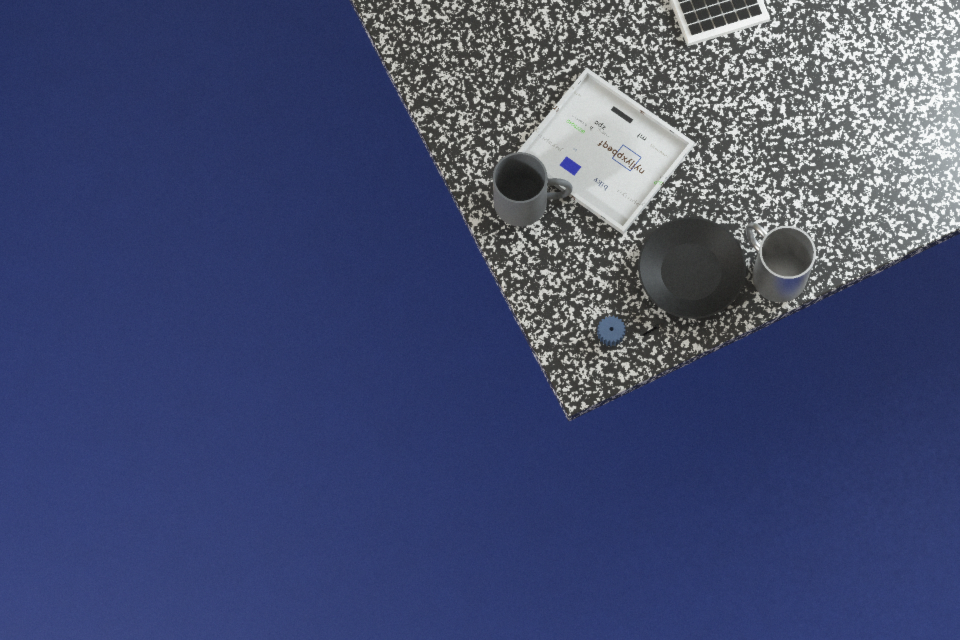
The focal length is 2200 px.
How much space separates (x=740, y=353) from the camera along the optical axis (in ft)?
13.37

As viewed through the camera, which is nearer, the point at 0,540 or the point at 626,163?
the point at 626,163

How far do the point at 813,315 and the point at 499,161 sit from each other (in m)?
1.16

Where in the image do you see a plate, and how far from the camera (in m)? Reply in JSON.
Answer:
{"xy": [692, 267], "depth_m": 3.167}

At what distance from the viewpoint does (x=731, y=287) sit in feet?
10.32

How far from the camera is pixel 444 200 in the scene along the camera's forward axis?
4.18 m

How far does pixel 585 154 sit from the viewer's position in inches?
126.97

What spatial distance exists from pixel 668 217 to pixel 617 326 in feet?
0.62

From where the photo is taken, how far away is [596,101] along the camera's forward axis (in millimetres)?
3251

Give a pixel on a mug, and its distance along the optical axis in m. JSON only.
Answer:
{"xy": [523, 189], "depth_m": 3.209}

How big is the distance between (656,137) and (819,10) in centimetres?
32.2

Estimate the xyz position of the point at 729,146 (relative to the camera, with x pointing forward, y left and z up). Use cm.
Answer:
(322.8, -36.7, 25.5)

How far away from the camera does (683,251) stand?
3.17 metres

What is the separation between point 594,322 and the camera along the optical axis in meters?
3.15

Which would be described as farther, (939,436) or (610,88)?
(939,436)

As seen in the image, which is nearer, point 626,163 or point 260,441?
point 626,163

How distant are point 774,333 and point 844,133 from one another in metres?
0.91

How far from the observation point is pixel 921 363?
4.06 m

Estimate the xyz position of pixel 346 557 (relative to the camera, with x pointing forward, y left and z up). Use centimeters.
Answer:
(397.1, 24.1, -43.0)
